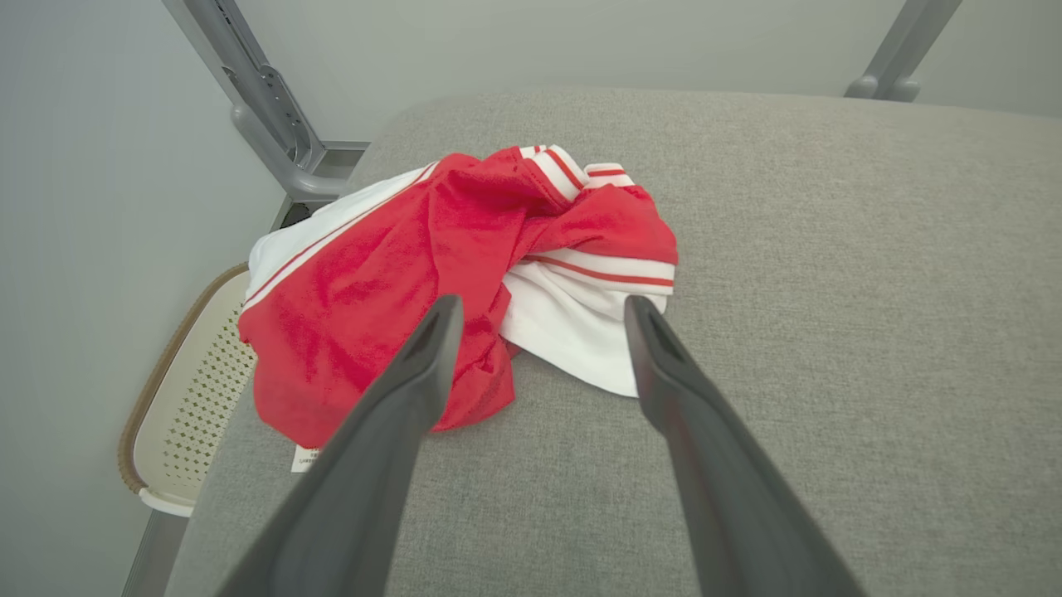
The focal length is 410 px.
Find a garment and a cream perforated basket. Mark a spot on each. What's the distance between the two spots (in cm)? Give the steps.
Garment: at (518, 230), depth ~ 21.9 cm
Cream perforated basket: at (197, 382), depth ~ 50.5 cm
Gap in the image plane ~ 44.7 cm
Depth gap = 50.5 - 21.9 = 28.6 cm
Distance = sqrt(gap in the image plane**2 + depth gap**2) = sqrt(44.7**2 + 28.6**2) = 53.1 cm
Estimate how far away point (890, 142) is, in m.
0.309
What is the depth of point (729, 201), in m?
0.276
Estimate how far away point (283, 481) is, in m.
0.208
